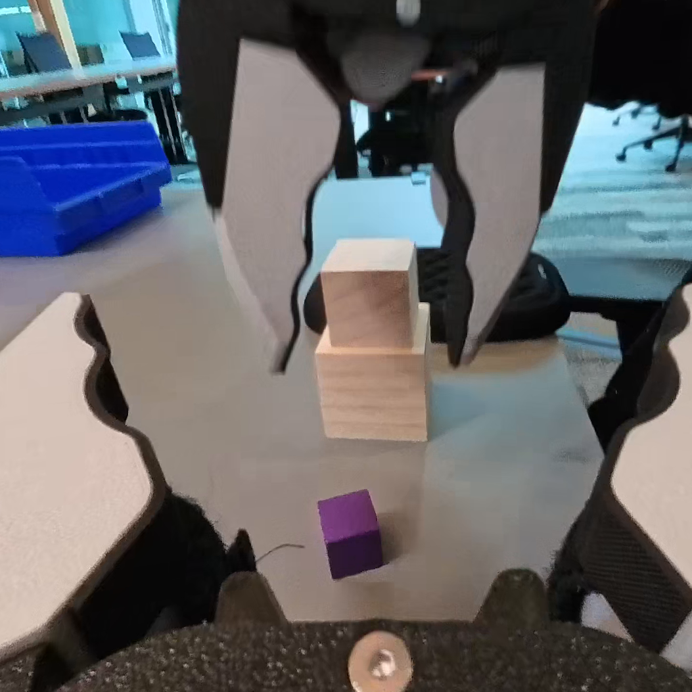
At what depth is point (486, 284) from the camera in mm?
154

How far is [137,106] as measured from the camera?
13.436 ft

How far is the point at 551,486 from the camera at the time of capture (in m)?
0.229

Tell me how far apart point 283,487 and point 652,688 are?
0.685ft

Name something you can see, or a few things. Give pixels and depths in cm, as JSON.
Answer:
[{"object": "larger wooden cube", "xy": [372, 391], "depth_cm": 25.1}, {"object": "grey table", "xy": [175, 350], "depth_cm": 36.4}, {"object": "small wooden cube", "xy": [369, 302], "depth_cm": 23.2}, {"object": "purple cube", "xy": [351, 533], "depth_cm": 19.7}]

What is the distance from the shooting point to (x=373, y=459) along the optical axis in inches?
10.07

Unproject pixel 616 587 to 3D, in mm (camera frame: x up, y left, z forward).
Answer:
(-31, -36, 71)

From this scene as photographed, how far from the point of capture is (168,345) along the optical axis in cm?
37.3

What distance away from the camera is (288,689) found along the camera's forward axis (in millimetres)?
52

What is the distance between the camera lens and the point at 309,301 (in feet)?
1.226

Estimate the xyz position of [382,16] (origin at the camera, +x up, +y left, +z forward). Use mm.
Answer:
(77, -9, 115)

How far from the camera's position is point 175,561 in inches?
3.12

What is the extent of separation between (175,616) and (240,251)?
0.441ft

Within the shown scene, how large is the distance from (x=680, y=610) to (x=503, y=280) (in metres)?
0.106
